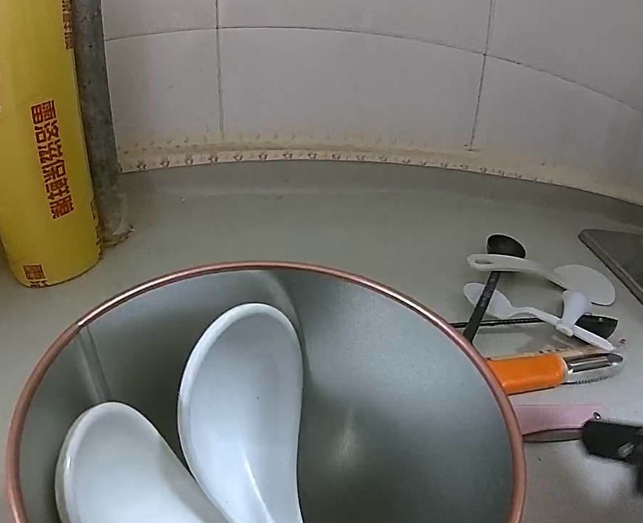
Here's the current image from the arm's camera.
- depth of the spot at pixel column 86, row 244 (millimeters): 327
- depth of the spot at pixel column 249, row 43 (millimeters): 413
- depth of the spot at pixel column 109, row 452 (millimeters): 73
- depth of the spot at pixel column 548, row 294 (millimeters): 368
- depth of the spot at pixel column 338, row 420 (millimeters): 111
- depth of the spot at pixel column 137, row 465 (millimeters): 77
